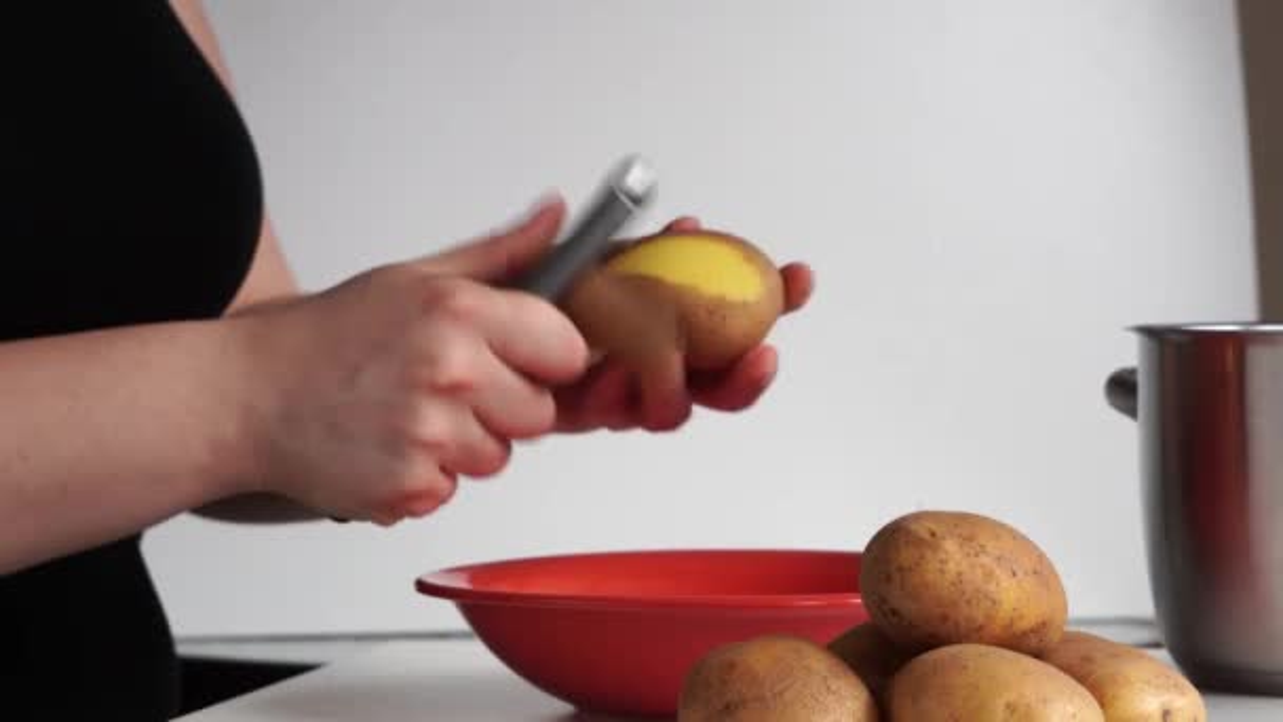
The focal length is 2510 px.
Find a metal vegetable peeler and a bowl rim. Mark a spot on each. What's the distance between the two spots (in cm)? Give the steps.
Metal vegetable peeler: pixel (594, 229), depth ≈ 113.6 cm
Bowl rim: pixel (553, 598), depth ≈ 110.2 cm
Offset across the image ≈ 16.5 cm
Depth offset = 113.6 - 110.2 = 3.4 cm
Straight-line distance = sqrt(offset across the image^2 + depth offset^2) = sqrt(16.5^2 + 3.4^2) = 16.8 cm
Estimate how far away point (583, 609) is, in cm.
109.8
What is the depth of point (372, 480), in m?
1.158
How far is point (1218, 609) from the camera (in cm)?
117.3
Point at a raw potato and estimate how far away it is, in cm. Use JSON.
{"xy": [961, 583], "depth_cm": 99.4}
